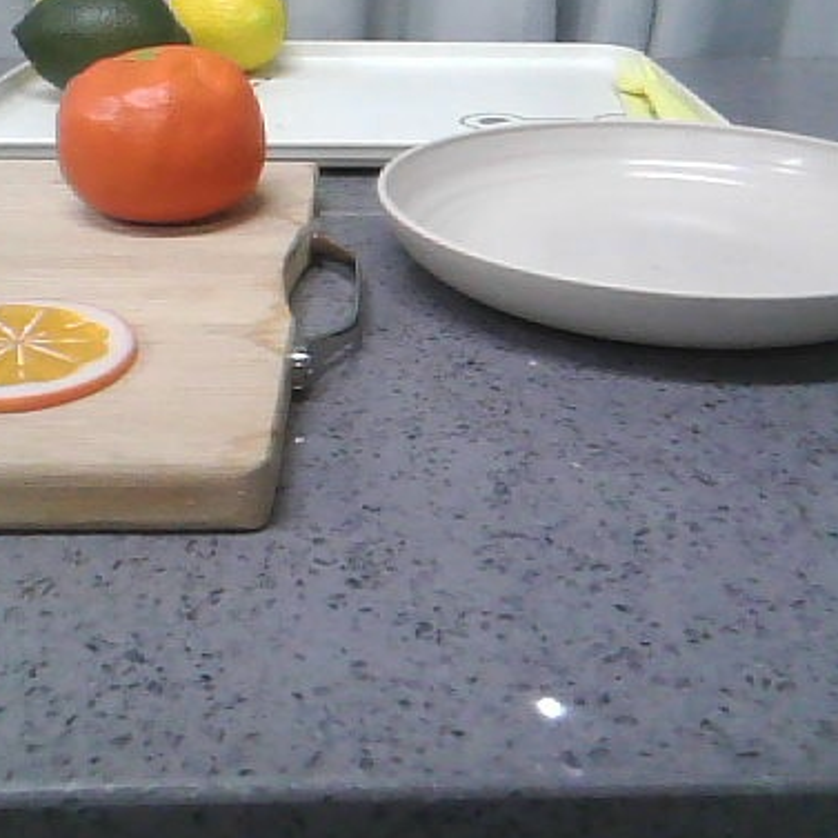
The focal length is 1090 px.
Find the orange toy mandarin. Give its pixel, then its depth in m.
(152, 132), 0.343 m
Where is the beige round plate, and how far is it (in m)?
(821, 227), 0.406 m
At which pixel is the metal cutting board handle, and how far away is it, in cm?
(312, 247), 38.0 cm
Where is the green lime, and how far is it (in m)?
(70, 27), 0.575 m
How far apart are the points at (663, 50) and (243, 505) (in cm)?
62.4
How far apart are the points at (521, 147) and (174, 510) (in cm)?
27.1
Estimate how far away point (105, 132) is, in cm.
34.6
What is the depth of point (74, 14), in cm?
57.5
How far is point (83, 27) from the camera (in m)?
0.57
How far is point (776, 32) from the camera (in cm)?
81.7
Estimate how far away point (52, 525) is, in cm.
23.3
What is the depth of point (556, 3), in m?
0.78
